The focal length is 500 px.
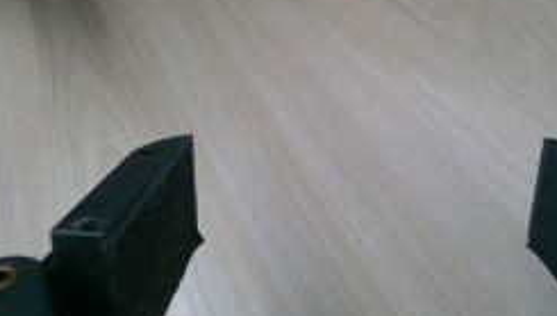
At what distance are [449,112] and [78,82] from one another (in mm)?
175

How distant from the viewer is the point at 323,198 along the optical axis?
0.182m

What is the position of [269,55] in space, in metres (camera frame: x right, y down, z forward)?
(-0.004, -0.049, 0.233)

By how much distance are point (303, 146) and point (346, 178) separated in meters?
0.024

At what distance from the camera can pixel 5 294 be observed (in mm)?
63

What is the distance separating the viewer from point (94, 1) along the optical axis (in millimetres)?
287

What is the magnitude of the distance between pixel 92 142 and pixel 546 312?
7.31 inches

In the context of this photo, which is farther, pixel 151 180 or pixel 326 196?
pixel 326 196

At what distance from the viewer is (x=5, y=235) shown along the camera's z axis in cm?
20.0

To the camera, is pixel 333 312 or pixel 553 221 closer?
pixel 553 221

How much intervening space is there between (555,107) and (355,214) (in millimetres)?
91

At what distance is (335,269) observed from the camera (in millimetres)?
166

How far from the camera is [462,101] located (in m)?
0.196

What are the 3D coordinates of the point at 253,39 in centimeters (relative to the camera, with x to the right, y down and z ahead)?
(-1.2, -5.8, 24.2)

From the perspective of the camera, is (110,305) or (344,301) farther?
(344,301)

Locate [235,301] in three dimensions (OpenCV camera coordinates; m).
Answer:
(-0.014, 0.047, 0.166)

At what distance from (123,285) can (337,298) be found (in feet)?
0.334

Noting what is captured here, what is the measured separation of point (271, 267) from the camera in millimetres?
171

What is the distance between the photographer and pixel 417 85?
20.6cm

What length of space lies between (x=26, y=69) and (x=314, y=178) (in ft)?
0.552

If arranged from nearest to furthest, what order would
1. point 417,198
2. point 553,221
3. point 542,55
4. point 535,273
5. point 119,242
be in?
point 119,242 → point 553,221 → point 535,273 → point 417,198 → point 542,55

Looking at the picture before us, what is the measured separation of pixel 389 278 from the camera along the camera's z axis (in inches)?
6.30

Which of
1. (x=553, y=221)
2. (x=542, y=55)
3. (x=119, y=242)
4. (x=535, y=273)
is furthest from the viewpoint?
(x=542, y=55)
